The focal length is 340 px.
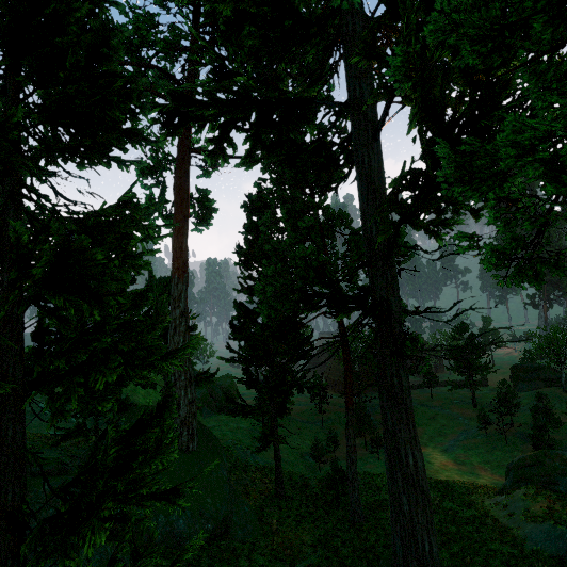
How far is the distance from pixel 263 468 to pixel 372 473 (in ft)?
35.5

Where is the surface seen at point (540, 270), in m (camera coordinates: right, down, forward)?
(4.83, -0.25, 6.36)

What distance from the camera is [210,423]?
46227 millimetres

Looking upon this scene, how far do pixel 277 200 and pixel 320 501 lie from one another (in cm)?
2356

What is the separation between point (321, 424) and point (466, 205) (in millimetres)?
47124

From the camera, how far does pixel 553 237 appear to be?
7898 cm

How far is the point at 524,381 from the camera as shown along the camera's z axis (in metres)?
57.5

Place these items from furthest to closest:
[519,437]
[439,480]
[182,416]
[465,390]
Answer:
[465,390], [519,437], [439,480], [182,416]

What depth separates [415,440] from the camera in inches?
577

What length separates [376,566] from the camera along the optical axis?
660 inches

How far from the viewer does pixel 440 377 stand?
74.4 metres

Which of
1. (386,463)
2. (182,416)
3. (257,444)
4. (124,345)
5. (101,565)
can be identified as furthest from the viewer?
(257,444)

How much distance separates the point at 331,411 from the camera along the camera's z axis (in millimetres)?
58973

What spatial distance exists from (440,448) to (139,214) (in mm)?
50303

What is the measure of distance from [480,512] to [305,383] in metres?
14.7

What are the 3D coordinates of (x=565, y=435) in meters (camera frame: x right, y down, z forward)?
(34.17, 18.41, 40.91)

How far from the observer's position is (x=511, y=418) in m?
45.2

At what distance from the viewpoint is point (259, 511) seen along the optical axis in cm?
2325

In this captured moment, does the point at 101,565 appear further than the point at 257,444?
No

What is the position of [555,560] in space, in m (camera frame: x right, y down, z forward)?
(12.90, 13.10, 15.95)

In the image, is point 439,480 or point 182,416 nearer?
point 182,416

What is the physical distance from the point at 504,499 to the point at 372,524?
32.2 feet
